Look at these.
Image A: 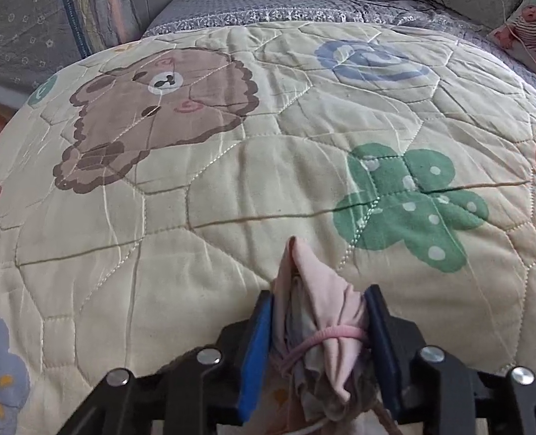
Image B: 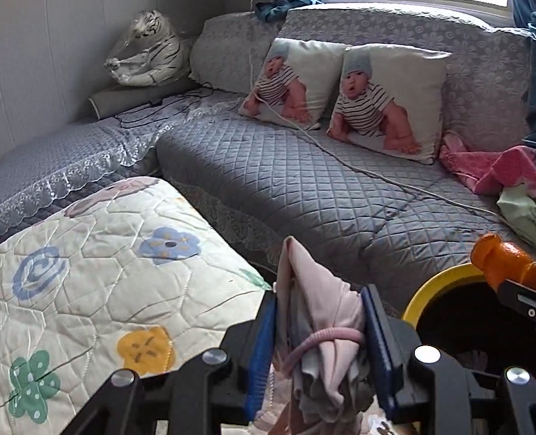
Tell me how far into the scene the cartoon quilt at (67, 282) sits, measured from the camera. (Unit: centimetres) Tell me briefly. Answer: Close to 34.5 cm.
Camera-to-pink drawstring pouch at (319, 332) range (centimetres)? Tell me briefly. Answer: I'd say 9.6 cm.
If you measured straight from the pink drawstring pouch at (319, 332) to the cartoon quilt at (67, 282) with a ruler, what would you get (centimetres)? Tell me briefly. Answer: My estimate is 38.4 cm.
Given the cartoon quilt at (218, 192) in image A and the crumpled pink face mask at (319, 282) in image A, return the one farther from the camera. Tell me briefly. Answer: Looks like the cartoon quilt.
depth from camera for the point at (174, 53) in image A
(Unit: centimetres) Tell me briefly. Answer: Estimated at 32.1 cm.
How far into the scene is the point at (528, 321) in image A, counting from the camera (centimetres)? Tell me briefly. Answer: I'd say 10.5 cm.
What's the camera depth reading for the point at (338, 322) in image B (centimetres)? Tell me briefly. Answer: Approximately 9.9 cm.
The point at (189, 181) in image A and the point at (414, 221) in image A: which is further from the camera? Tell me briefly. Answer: I think the point at (189, 181) in image A.
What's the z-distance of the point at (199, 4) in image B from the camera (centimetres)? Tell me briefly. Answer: 190.3 cm or so.
